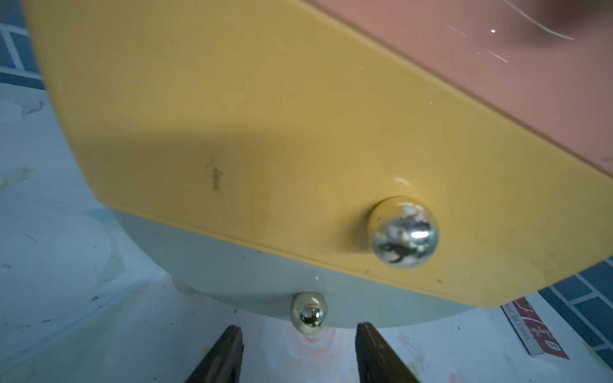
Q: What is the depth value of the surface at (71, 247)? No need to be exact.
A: Maybe 152 millimeters.
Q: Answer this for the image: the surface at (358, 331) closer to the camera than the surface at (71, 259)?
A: Yep
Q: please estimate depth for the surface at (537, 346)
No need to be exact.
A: I'd estimate 258 millimeters.
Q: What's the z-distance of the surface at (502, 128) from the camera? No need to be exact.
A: About 56 millimeters from the camera.
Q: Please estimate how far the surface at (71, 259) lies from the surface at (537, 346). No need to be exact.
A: Looks like 475 millimeters.
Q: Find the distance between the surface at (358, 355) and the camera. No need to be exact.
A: It's about 87 millimeters away.
